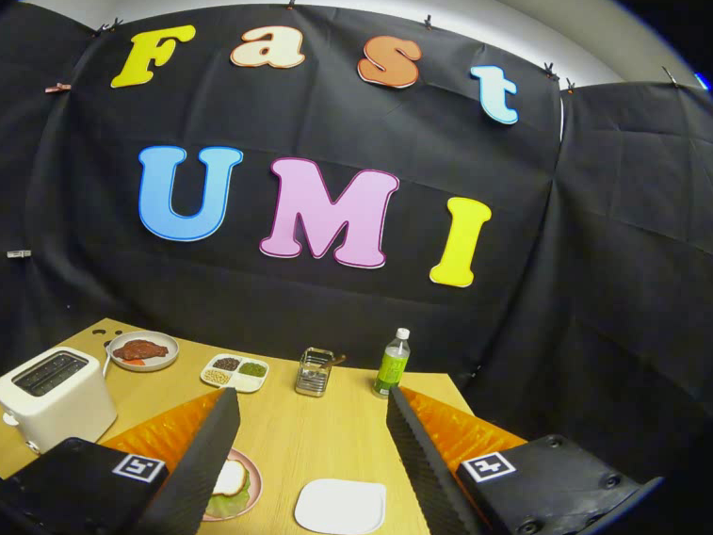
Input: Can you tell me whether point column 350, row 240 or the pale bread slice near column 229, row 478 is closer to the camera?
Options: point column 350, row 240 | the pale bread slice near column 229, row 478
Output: the pale bread slice near column 229, row 478
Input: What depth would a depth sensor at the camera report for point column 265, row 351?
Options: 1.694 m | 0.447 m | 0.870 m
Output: 0.870 m
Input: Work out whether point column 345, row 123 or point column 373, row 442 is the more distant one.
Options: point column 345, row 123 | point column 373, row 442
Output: point column 345, row 123
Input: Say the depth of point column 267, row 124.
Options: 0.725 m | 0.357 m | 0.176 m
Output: 0.725 m
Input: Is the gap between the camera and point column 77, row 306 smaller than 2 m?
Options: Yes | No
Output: Yes
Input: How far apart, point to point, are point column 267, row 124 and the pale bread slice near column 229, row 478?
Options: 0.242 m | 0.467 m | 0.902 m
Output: 0.902 m
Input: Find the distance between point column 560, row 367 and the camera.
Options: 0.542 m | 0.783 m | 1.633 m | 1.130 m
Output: 0.783 m
